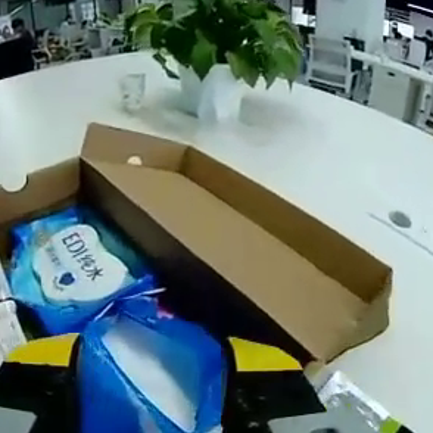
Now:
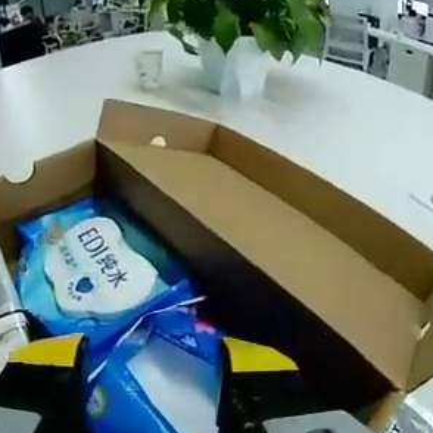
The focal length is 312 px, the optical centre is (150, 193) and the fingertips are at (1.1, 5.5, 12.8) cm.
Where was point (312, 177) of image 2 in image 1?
[271, 194]
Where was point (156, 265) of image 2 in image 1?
[127, 264]
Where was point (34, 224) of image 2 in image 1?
[25, 228]
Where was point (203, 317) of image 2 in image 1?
[164, 305]
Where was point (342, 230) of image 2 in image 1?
[293, 240]
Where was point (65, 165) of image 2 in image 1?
[53, 178]
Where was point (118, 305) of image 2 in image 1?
[94, 294]
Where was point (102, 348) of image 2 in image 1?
[79, 326]
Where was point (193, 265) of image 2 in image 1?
[157, 263]
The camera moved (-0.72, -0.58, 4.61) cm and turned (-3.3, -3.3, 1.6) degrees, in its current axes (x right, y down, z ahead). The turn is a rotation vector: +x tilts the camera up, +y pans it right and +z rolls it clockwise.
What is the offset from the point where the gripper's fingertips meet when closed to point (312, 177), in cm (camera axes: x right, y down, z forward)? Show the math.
Same point in image 1: (271, 194)
Lens distortion: too large to triangulate
Depth by eye ≈ 26.6 cm
Right of the camera ≈ 15.3 cm
Down from the camera ≈ -1.5 cm
From the fingertips = (right, down, depth) − fingertips = (15.3, -1.5, 26.6) − (1.1, 5.5, 12.8) = (14.2, -7.0, 13.8) cm
Between the fingers? no
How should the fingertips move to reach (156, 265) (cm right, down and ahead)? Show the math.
Same point in image 1: (127, 264)
Lens distortion: small
Corrected for the turn = (127, 264) rotated by (3.3, 3.3, -1.6) degrees = (147, 246)
Disparity in y = 246 − 265 = -19 px
Pixels from centre = 246 − 193 = 53 px
Depth = (focal length × move down − pixels from centre × move ahead) / disparity = (312 × (-0.58) − 53 × 4.61) / (-19) = (-180.96 − 244.33) / (-19) = -425.29 / (-19) = 22.4 cm
Right of the camera = (x − centre x) × depth / focal length = (156 − 150) × 22.4 / 312 = 0.4 cm
Down from the camera = (y − centre y) × depth / focal length = (265 − 193) × 22.4 / 312 = 5.2 cm
From the fingertips = (right, down, depth) − fingertips = (0.4, 5.2, 22.4) − (1.1, 5.5, 12.8) = (-0.7, -0.3, 9.6) cm
Between the fingers? no
